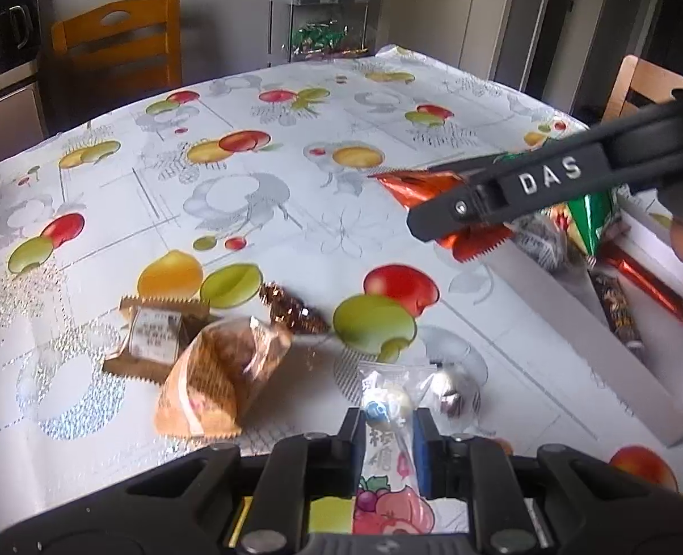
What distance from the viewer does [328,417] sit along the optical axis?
8.87 inches

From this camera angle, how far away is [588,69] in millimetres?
2703

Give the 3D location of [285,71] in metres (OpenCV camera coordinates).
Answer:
(-0.104, -0.362, 0.676)

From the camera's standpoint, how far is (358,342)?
26.5 centimetres

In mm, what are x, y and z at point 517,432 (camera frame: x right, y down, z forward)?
(102, 90, 219)

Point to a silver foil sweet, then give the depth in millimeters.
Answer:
(452,390), 225 millimeters

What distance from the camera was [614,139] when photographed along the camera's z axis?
0.311 ft

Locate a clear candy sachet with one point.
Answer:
(386,427)

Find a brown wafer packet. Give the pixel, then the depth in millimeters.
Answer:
[157,336], 223 millimeters

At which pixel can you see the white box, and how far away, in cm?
[657,387], 20.0 cm

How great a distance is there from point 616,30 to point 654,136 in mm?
3924

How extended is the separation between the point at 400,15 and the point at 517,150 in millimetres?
1826

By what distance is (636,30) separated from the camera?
104.02 inches

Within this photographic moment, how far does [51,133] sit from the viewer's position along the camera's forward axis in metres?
0.924

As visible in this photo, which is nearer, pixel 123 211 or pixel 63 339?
pixel 63 339

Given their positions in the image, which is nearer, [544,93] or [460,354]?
[460,354]

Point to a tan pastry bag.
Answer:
(220, 381)

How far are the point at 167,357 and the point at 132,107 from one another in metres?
0.523

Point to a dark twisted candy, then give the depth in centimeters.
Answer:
(291,310), 26.6 centimeters

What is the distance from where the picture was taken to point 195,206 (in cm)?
36.9

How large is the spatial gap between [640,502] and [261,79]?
0.723 m

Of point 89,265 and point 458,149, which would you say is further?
point 458,149

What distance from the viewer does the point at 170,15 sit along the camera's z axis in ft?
3.518
